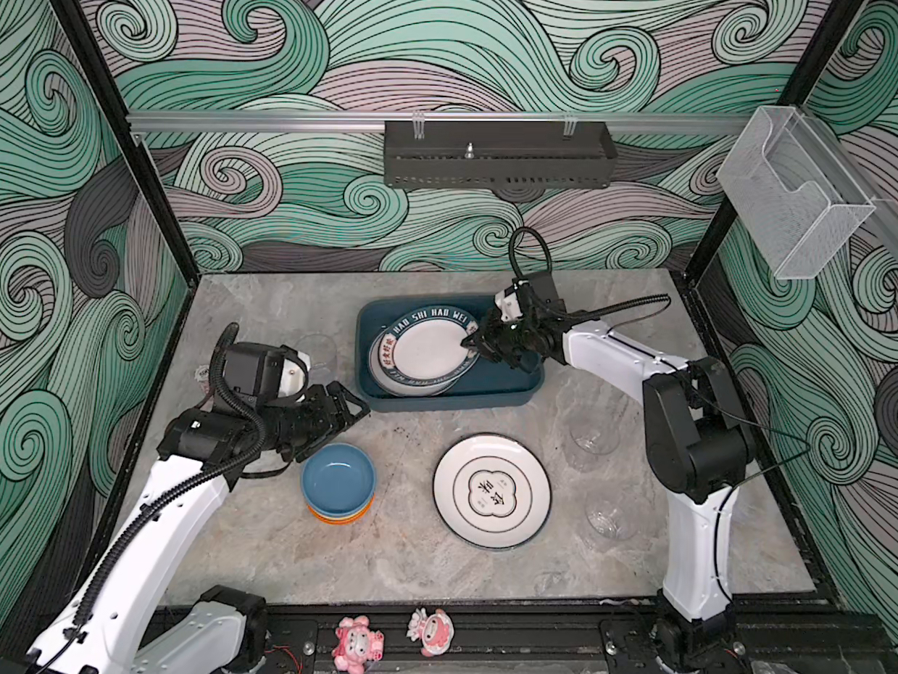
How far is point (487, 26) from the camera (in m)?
0.870
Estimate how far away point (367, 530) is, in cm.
86.3
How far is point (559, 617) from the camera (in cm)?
78.9
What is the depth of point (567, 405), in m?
1.021
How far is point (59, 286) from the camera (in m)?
0.832
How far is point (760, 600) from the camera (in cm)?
81.4
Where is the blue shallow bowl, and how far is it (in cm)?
(334, 481), 84.0 cm
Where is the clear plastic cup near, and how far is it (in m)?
(612, 516), 0.851 m
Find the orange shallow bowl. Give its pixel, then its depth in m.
(323, 517), 0.809 m
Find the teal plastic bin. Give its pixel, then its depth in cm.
(493, 385), 100.7 cm
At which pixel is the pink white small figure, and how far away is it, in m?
(435, 633), 0.733 m
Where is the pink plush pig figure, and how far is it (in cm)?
(357, 644), 72.2 cm
